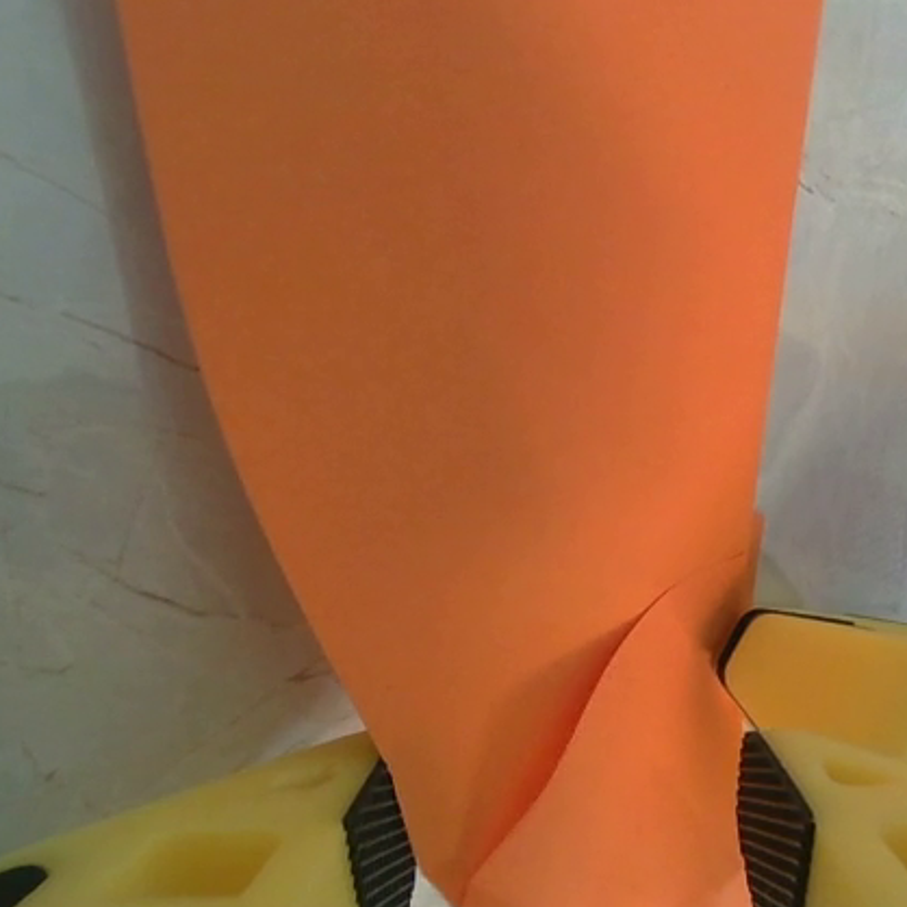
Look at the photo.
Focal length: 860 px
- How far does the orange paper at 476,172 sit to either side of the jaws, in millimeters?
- Left 11 millimeters.
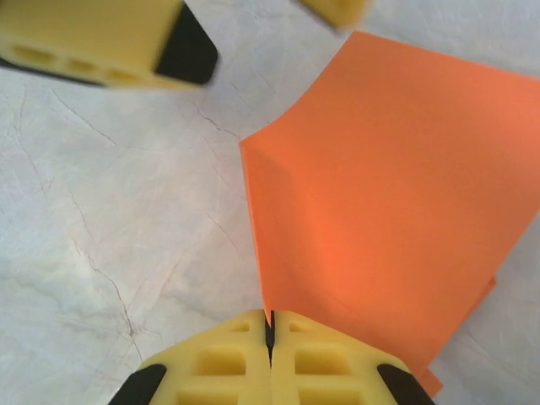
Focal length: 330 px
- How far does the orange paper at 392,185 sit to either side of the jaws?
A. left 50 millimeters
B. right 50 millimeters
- B
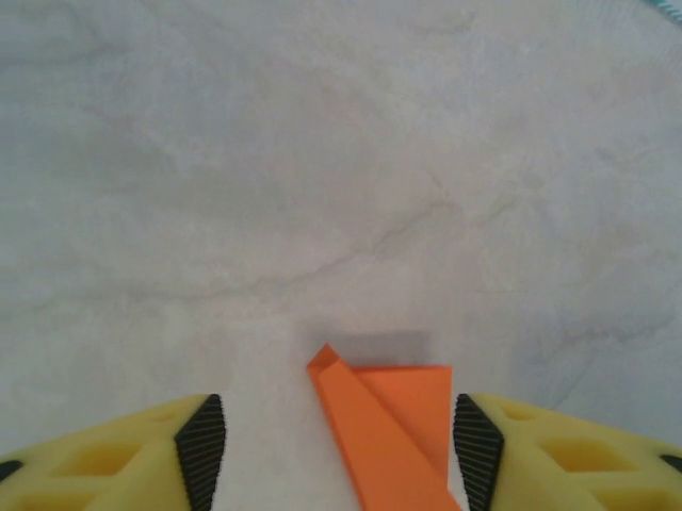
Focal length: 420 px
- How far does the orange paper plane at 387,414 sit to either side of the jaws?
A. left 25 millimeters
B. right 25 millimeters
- B
